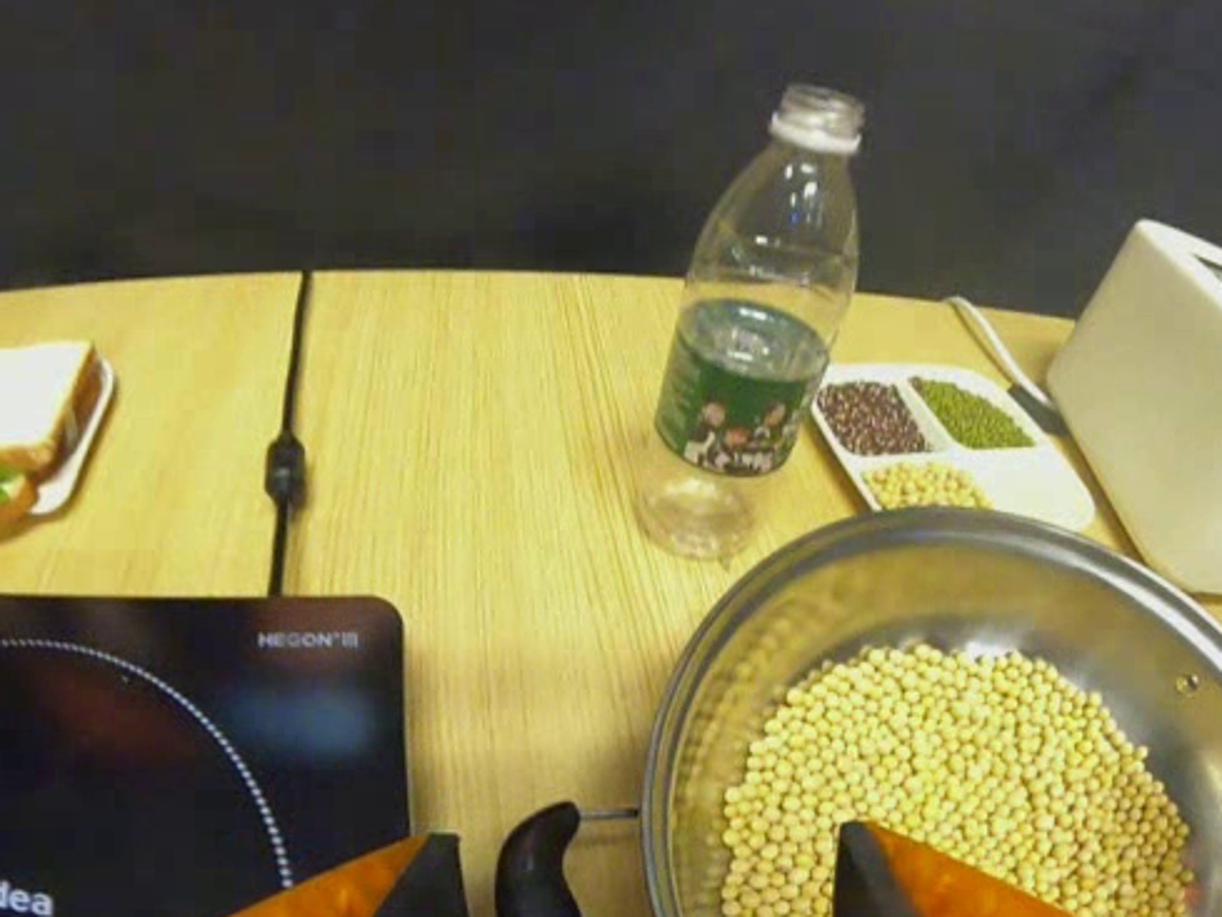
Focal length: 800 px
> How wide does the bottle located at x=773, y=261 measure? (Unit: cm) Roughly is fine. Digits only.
6
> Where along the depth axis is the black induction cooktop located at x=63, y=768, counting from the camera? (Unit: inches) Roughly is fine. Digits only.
7
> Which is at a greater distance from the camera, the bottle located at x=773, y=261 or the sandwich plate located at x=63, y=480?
sandwich plate
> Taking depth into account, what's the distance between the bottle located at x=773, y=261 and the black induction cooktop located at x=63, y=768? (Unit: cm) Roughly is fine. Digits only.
29
